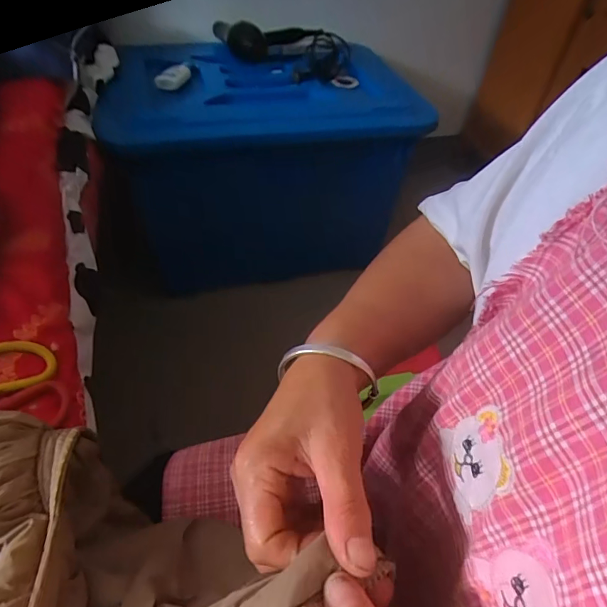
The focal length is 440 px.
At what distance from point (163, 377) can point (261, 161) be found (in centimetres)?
60.9

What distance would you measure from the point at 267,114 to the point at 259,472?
847 mm

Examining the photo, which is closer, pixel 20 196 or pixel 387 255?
pixel 387 255

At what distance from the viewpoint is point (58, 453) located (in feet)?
0.838

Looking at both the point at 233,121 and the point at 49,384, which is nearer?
the point at 49,384

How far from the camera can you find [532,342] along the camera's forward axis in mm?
216

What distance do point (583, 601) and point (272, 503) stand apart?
129 millimetres

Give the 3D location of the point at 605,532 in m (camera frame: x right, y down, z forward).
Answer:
(0.108, 0.082, 0.159)

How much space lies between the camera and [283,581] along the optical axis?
0.639ft

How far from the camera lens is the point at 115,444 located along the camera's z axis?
1.153 m

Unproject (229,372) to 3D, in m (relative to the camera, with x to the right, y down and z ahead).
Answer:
(-0.197, 0.184, 1.175)

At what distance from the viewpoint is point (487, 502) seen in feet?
0.693

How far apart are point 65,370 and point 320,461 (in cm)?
34.8

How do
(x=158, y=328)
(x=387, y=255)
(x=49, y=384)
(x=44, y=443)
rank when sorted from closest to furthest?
(x=44, y=443)
(x=387, y=255)
(x=49, y=384)
(x=158, y=328)

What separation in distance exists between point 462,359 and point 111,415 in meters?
1.104

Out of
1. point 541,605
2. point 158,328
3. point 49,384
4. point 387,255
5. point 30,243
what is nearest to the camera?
point 541,605

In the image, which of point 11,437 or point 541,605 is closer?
point 541,605

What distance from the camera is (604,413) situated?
0.174 m

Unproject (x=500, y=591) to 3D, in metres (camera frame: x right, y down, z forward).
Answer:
(0.090, 0.131, 0.202)

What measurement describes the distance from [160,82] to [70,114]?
0.262 meters

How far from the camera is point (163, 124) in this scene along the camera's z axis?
0.861 metres

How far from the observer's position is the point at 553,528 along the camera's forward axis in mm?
185

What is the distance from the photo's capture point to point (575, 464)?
18.2 centimetres
